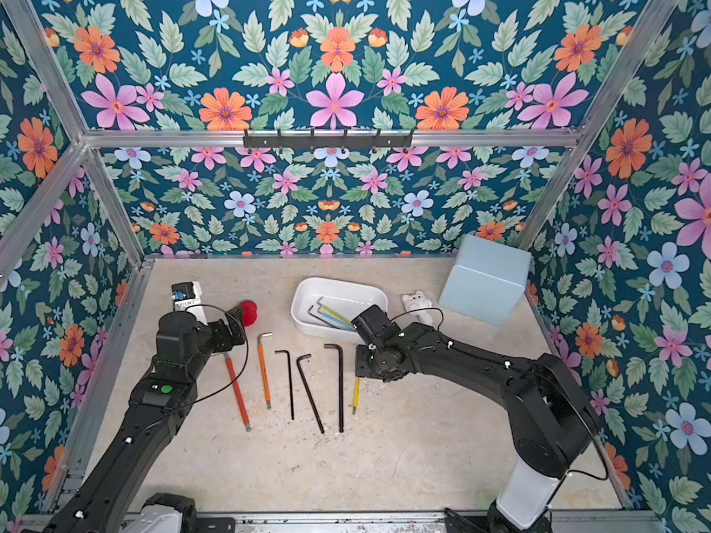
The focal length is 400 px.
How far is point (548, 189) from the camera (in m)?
1.062
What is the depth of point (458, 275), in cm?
99.3
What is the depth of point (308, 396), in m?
0.938
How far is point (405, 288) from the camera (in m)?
1.150
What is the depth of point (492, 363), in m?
0.546
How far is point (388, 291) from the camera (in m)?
1.140
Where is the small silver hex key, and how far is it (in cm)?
(309, 311), 109.6 cm
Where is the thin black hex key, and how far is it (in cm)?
(276, 351), 101.7 cm
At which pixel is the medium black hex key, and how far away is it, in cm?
(308, 389), 95.2 cm
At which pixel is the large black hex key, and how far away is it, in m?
(342, 411), 0.912 m
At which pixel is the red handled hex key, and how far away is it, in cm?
(248, 427), 89.2 cm
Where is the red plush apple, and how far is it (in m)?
(248, 307), 1.096 m
